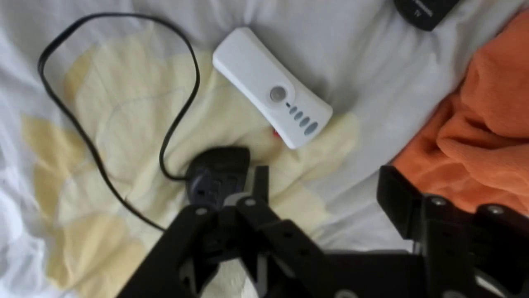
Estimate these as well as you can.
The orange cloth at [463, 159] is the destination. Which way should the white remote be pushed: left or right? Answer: Right.
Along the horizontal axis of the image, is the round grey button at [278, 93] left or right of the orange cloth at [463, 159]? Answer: Left.
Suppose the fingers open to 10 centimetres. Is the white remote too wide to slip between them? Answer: No.
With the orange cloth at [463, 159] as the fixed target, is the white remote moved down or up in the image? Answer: Down.
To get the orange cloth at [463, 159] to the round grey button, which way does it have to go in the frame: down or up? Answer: Up.
